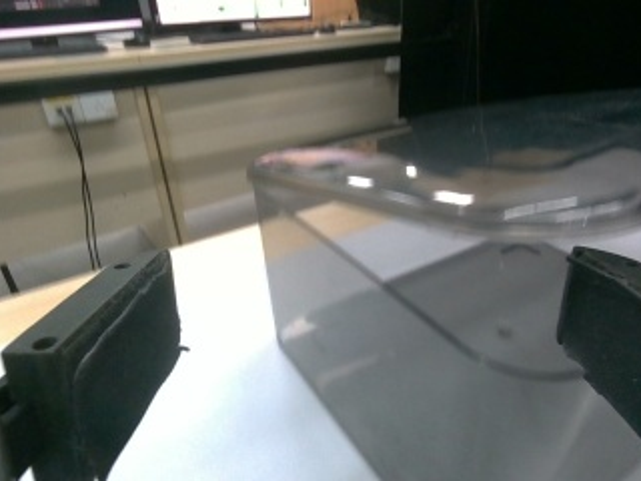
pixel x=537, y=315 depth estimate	0.26 meters
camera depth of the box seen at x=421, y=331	0.12 meters
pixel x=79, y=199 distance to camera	1.23 meters
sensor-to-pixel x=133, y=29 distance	1.43 meters
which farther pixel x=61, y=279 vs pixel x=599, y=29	Pixel x=61, y=279
